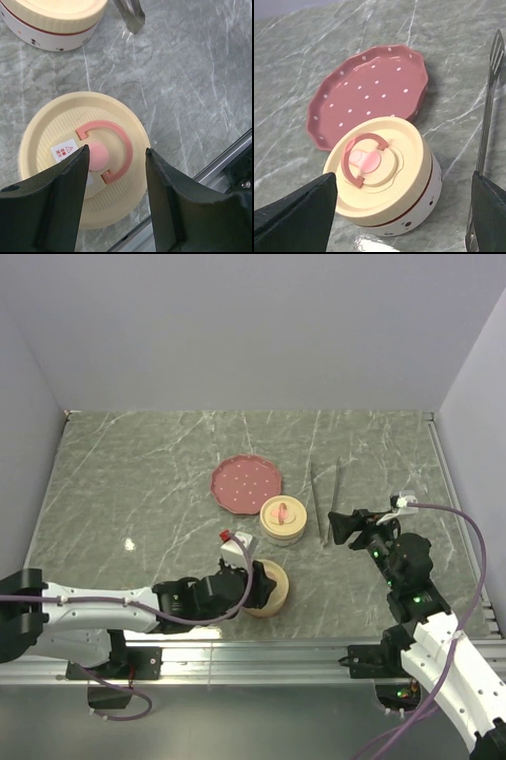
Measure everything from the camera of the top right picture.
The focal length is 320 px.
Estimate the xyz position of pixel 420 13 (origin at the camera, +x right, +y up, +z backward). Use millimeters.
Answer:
(71, 195, -552)

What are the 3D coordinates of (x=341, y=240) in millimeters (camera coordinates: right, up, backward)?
(-43, -131, -361)

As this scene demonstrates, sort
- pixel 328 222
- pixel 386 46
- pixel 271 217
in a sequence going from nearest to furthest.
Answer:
pixel 271 217 → pixel 328 222 → pixel 386 46

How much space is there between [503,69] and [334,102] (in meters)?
0.255

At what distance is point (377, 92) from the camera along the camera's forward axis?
46.5 cm

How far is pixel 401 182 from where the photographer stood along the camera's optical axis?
0.294 metres

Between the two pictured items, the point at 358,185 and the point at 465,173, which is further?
the point at 465,173

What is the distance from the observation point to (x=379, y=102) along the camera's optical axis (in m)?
0.452

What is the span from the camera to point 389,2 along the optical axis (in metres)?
0.624

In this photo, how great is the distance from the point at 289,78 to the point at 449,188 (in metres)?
0.416

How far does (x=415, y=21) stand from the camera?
0.544 m

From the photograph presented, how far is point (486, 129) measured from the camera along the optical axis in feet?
1.153

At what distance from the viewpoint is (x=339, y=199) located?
1.043ft

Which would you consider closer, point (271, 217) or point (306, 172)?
point (271, 217)

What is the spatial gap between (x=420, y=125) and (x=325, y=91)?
188 mm

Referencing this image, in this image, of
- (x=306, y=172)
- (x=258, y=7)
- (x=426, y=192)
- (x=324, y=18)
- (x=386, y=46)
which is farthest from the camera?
(x=258, y=7)

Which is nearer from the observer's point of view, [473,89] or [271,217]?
[271,217]

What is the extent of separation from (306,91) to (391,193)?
34.0 centimetres

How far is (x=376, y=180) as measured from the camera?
30.3 cm

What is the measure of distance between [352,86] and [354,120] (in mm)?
73

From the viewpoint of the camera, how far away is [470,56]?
1.423 feet

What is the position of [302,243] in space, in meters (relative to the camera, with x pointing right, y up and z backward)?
(-0.026, -0.039, -0.106)

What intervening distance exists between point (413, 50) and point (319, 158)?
0.722 ft
